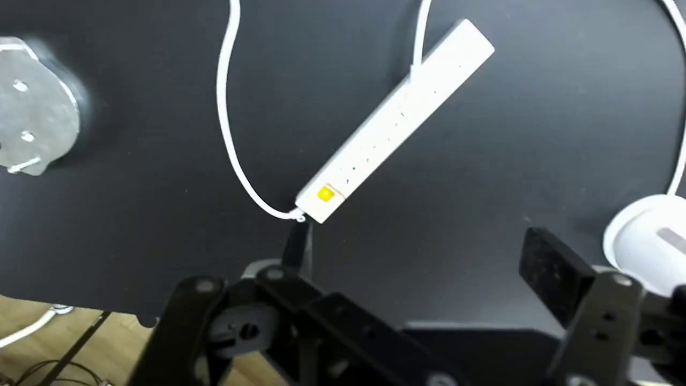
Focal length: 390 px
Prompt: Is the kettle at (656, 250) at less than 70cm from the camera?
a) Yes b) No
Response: a

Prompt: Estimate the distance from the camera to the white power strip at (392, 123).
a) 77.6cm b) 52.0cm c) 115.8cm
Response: b

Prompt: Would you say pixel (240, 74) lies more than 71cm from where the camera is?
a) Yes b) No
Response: b

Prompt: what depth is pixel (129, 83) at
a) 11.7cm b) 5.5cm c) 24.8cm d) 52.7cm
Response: d

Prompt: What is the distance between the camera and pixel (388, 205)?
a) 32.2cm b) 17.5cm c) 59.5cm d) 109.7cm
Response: c

